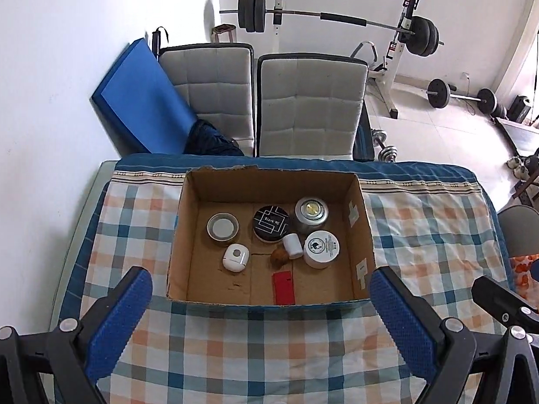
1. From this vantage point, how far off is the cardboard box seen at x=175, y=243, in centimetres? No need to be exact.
40
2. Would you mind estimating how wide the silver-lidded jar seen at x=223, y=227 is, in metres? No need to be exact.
0.06
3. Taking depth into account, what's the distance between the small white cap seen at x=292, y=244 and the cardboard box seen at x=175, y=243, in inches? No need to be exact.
8
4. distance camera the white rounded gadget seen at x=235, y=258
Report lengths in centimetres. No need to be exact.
46
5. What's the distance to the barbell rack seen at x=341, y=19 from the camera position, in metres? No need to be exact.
1.44
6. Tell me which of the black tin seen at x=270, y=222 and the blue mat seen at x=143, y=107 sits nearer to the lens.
black tin
